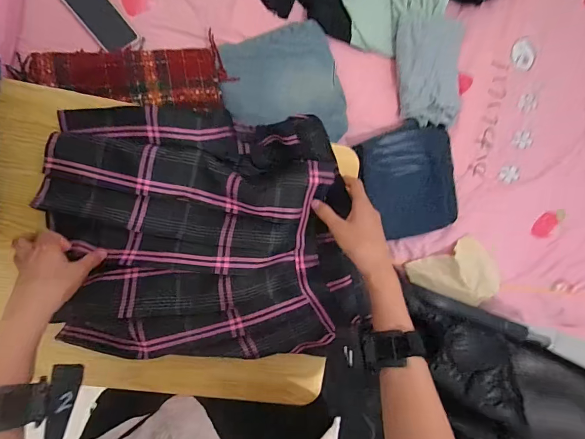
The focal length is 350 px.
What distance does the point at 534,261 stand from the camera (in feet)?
3.098

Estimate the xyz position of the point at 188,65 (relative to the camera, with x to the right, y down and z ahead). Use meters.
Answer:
(-0.215, -0.318, 0.730)

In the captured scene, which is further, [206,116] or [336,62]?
[336,62]

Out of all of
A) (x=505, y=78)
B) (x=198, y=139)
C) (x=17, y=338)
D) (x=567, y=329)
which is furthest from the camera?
(x=567, y=329)

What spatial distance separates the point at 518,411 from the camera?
2.379ft

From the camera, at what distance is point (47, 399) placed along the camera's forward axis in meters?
0.339

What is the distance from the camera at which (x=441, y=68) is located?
2.698 feet

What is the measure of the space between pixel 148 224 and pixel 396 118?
62.7cm

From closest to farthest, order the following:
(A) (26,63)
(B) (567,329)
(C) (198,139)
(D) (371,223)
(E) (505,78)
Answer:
(D) (371,223) < (C) (198,139) < (A) (26,63) < (E) (505,78) < (B) (567,329)

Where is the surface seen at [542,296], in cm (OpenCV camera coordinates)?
(68.4, 21.0, 96.8)

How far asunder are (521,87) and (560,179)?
0.838 ft

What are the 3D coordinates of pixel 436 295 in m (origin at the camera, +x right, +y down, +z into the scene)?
(0.295, 0.156, 0.722)

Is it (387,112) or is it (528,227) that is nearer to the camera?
(387,112)

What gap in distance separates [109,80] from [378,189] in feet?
1.990

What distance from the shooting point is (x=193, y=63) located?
0.735 meters

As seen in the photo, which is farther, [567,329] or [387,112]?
[567,329]

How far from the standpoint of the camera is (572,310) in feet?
3.286

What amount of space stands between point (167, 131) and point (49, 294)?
0.240 m

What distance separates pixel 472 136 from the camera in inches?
35.22

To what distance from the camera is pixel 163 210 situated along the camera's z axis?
1.543 feet

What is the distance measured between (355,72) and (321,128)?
458 millimetres

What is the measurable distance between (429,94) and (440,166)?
16.8 centimetres

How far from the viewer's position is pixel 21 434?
31.8 cm
